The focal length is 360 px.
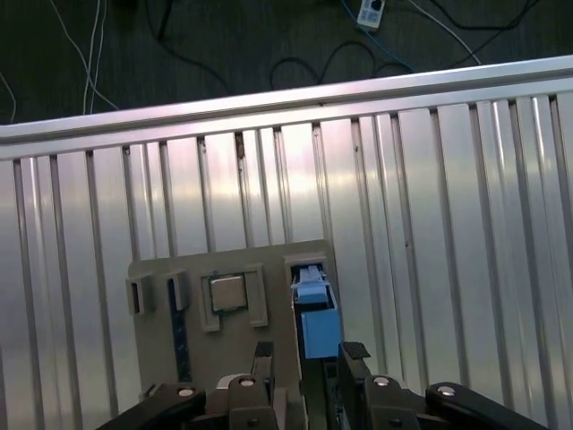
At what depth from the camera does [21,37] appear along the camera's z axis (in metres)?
1.285

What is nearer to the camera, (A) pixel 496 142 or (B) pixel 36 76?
(A) pixel 496 142

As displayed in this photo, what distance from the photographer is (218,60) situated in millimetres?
1244

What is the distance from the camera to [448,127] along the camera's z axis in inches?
14.10

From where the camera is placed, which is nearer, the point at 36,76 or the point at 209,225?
the point at 209,225

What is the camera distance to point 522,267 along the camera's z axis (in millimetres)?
352

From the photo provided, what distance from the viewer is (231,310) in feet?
1.148

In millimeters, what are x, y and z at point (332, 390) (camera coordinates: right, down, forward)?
(27, 98, 203)

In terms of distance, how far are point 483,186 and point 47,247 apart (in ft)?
1.500

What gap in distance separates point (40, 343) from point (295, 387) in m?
0.270

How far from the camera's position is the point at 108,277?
368mm

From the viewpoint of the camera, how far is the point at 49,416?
1.204 ft

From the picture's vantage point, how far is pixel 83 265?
36.9cm

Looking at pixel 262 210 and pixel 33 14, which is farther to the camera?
pixel 33 14

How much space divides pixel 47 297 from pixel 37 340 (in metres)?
0.046

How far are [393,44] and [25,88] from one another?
1324 mm

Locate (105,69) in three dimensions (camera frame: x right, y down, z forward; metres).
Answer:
(-0.647, -0.542, 1.263)

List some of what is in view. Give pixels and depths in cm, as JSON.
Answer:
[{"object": "disk", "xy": [316, 313], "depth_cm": 20.0}, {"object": "square chip", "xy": [226, 292], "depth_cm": 34.5}, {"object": "grey holder", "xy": [151, 331], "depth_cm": 35.7}]
